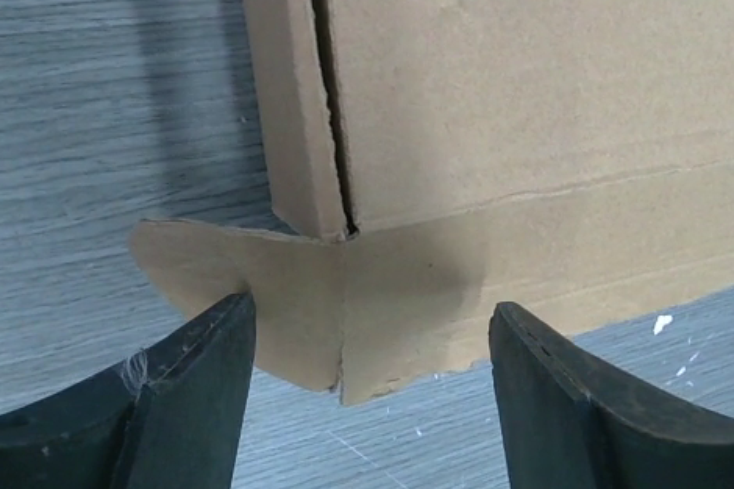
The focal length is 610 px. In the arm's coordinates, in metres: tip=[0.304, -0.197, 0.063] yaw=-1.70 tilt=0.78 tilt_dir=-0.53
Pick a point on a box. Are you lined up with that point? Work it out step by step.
Box: at (567, 88)
Spot straight below the gripper: (366, 305)
Error right in the image ~ 0.045 m
Error up in the image ~ 0.053 m
Image right, in the arm's axes = (cos(yaw), sin(yaw)) = (cos(-1.70), sin(-1.70)) = (-0.129, -0.992)
Image up, in the arm's axes = (-sin(yaw), cos(yaw)) = (0.992, -0.129)
Move = error right * image right + error up * image up = 0.045 * (-0.129, -0.992) + 0.053 * (0.992, -0.129) = (0.047, -0.051) m
Target = tip + move = (0.304, -0.197) + (0.047, -0.051) = (0.351, -0.248) m
Distance to move = sqrt(0.047**2 + (-0.051)**2) = 0.069 m
Lined up (within 0.02 m)? 0.069 >= 0.02, so no
